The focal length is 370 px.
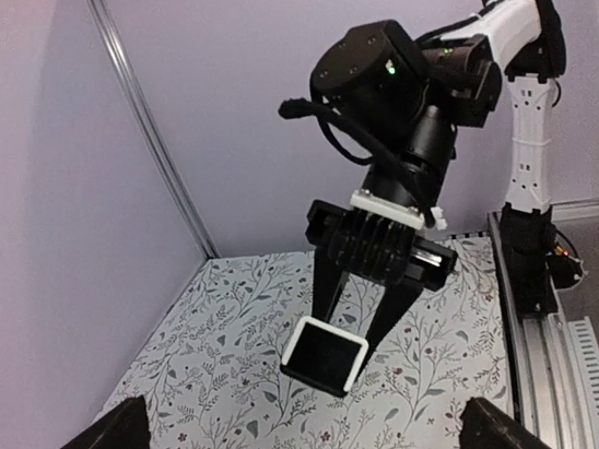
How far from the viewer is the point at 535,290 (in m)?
0.516

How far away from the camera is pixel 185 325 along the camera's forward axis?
2.515ft

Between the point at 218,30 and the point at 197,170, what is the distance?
355 millimetres

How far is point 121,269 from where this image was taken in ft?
2.462

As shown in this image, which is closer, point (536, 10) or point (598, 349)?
point (536, 10)

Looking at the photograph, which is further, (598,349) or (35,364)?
(35,364)

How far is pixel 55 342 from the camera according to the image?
0.565 meters

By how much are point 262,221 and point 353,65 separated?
740 millimetres

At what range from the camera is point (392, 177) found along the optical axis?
0.775 feet

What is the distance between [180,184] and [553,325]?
0.880m

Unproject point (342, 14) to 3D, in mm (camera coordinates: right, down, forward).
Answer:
(79, -390, 617)

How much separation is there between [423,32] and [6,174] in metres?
0.791

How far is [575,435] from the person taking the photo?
311mm

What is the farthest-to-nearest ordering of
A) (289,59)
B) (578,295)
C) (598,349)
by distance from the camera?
(289,59), (578,295), (598,349)

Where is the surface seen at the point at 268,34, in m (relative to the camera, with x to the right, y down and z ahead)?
(-0.062, -0.377, 0.674)

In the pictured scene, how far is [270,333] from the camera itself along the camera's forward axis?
2.183 ft

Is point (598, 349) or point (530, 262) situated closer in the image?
point (598, 349)

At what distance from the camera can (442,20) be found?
570 mm

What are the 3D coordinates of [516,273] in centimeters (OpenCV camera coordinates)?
(36.0, 8.0, 54.4)

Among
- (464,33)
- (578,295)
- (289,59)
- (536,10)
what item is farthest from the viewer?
(289,59)

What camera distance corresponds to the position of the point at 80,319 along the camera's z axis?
62.9cm

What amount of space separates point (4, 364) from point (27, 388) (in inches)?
2.42
